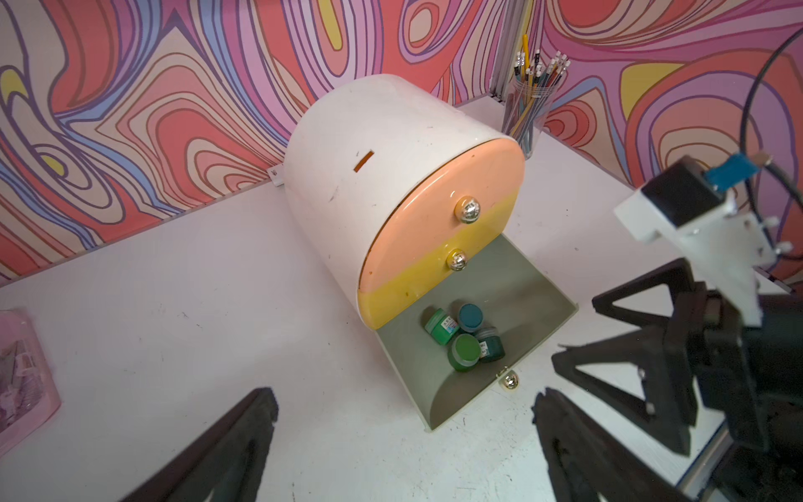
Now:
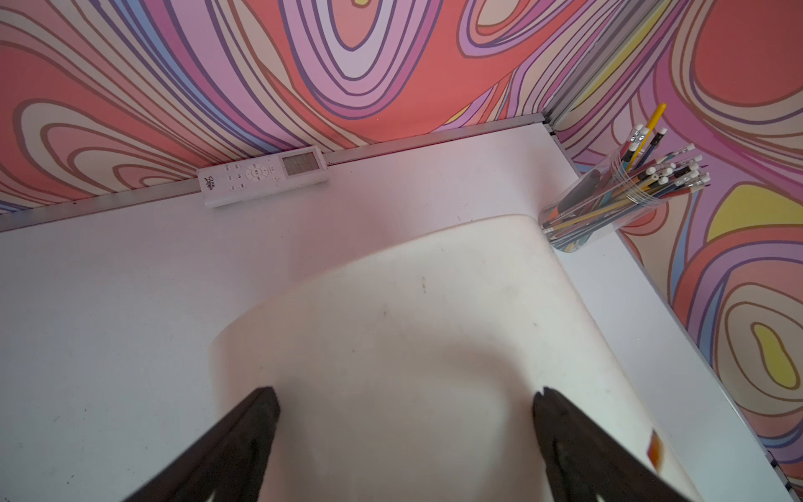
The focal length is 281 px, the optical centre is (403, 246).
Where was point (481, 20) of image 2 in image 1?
[412, 38]
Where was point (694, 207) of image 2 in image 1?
[607, 101]
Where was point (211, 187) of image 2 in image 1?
[275, 174]
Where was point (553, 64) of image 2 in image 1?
[478, 53]
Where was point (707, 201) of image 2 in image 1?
[612, 92]
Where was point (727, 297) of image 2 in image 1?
[659, 152]
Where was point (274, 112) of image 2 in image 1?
[303, 125]
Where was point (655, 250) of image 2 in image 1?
[601, 148]
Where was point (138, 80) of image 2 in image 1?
[236, 118]
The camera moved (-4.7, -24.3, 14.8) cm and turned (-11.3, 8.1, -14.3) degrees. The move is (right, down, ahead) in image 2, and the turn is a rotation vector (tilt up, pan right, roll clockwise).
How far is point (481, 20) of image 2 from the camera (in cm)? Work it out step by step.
In image 1: (412, 38)
Lens distortion: small, but non-square pixels can throw off triangulation
Depth by eye ≈ 37.3 cm
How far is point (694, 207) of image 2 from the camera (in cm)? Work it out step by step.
In image 1: (607, 101)
Lens distortion: small, but non-square pixels can throw off triangulation
Depth by eye ≈ 45.6 cm
